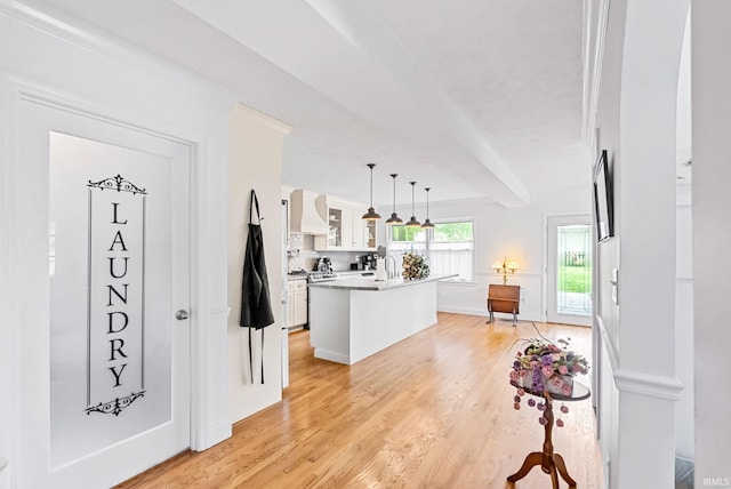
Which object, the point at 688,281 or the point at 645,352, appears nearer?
the point at 645,352

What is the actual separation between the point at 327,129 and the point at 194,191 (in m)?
1.39

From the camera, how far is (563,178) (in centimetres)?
543

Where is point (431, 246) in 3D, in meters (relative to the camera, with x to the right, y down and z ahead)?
(1.46, 0.04, 8.12)

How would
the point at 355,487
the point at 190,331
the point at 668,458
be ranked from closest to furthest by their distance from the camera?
the point at 668,458 → the point at 355,487 → the point at 190,331

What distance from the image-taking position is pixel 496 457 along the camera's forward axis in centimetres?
236

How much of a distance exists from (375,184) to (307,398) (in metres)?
3.59

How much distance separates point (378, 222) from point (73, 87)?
289 inches

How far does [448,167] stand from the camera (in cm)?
386

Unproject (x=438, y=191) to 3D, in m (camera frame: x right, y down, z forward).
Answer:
(1.30, -0.95, 6.58)

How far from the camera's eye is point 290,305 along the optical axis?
6027 millimetres

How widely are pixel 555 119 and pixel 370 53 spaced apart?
2092mm

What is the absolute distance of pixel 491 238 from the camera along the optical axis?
7.32 m

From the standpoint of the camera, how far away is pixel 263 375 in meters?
2.99

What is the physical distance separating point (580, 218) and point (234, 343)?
6.08 metres

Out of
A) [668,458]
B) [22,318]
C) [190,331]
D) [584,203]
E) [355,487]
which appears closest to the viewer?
[668,458]

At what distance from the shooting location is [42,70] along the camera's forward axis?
1.72 metres

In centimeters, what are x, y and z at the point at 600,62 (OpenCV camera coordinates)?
(115, -89, 179)

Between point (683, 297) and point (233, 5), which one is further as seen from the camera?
point (683, 297)

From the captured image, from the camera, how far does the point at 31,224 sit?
172 cm

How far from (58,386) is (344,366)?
2.76 meters

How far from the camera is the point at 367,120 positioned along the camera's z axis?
102 inches

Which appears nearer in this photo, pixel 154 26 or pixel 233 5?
pixel 233 5
